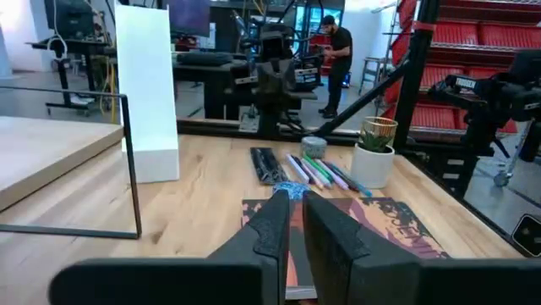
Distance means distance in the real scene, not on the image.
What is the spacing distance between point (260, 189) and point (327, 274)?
42.3 centimetres

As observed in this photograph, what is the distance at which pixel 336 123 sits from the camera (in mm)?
777

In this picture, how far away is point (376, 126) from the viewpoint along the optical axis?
0.52 meters

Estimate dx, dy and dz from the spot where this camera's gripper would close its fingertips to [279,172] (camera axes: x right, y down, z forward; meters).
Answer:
(0.003, 0.016, 0.441)

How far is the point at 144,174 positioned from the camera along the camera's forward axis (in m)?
0.48

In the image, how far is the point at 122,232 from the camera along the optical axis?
35.3 cm

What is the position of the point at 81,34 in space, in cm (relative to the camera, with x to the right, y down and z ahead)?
(-232.6, -146.5, 329.1)

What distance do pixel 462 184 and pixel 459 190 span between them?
0.076 feet

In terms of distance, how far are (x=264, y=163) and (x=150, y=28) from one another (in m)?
0.35

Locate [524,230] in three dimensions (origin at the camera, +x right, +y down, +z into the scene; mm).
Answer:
(359, 108, 386)

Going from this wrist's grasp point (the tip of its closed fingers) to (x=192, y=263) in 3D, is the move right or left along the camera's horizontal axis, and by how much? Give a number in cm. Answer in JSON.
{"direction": "left", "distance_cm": 2.0}

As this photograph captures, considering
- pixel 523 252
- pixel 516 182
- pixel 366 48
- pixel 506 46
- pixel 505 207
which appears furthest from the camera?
pixel 366 48

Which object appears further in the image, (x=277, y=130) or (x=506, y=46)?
(x=506, y=46)

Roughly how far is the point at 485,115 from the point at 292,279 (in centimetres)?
81.5

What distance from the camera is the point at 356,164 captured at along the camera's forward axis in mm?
552

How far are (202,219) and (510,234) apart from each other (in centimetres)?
47.7

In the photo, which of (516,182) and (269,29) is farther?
(516,182)

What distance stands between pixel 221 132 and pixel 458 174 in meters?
0.76

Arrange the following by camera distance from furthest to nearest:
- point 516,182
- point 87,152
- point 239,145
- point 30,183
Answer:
point 516,182, point 239,145, point 87,152, point 30,183

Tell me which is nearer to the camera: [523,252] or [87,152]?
[87,152]

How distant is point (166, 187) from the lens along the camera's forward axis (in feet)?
1.57

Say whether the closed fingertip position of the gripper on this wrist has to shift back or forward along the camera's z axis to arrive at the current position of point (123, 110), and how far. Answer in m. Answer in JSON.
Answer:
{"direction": "forward", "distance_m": 0.179}

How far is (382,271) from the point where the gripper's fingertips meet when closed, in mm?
64

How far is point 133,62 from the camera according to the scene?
19.82 inches

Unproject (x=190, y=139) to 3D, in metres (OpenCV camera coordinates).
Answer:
(-0.217, -0.041, 0.723)

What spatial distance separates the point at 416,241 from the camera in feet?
1.02

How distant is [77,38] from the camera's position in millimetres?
3250
